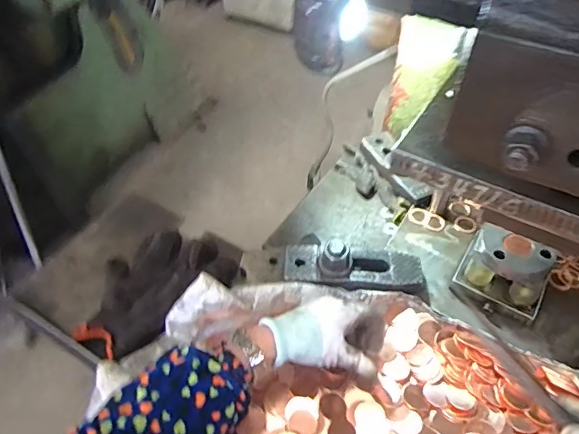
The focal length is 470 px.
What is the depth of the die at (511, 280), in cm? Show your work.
Endpoints: (463, 255), (544, 294)
Physical span ≈ 10.7 cm
Span in the image = √((544 - 463)² + (294 - 255)²) = 90 px
Distance from the camera = focal length × physical span / span in the image = 470 × 10.7 / 90 = 55.9 cm
